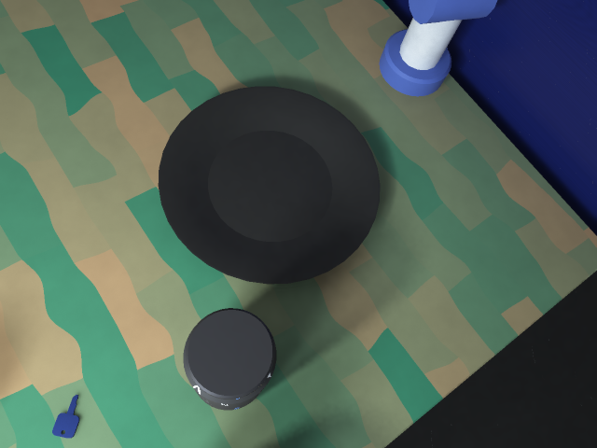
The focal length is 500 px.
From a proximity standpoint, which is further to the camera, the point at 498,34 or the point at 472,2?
the point at 498,34

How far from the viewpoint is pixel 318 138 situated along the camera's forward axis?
0.653 metres

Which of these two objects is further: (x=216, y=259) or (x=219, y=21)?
(x=219, y=21)

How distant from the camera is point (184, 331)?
545mm

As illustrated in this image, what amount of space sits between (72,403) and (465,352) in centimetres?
42.3

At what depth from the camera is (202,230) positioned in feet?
1.900

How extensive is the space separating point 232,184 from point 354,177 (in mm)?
152

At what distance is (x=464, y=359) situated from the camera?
574mm

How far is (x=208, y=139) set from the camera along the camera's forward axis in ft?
2.065

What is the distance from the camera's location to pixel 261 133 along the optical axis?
64.9 centimetres

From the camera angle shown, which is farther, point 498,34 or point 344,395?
point 498,34

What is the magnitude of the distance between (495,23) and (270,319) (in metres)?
0.485

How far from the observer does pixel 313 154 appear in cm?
64.8

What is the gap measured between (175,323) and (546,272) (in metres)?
0.453

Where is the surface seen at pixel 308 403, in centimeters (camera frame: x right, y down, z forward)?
(1.0, 19.0, 53.3)

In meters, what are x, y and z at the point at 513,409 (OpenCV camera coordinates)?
(0.577, 0.497, 1.353)

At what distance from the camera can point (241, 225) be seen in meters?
0.597
